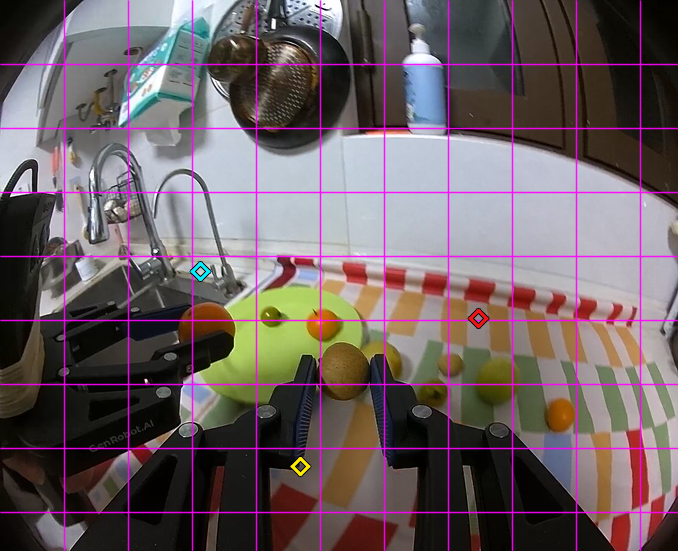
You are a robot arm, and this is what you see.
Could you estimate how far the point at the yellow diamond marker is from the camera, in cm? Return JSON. {"result_cm": 19.4}
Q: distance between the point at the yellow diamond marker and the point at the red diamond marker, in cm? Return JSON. {"result_cm": 31.0}
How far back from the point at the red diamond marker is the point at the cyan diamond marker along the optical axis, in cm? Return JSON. {"result_cm": 22.9}
